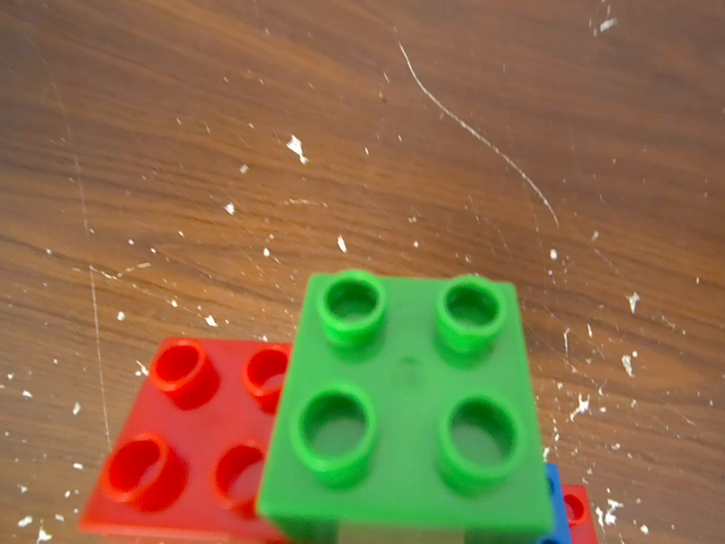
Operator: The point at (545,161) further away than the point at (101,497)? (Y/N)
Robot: Y.
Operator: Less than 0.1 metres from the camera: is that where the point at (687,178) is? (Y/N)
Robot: N.
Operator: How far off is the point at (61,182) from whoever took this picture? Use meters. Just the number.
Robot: 0.258
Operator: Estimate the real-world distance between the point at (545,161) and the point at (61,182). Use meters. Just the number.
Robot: 0.300
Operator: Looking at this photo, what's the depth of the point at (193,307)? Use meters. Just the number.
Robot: 0.249
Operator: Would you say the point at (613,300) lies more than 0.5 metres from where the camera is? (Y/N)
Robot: N.
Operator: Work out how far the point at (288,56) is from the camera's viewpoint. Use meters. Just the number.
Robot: 0.251
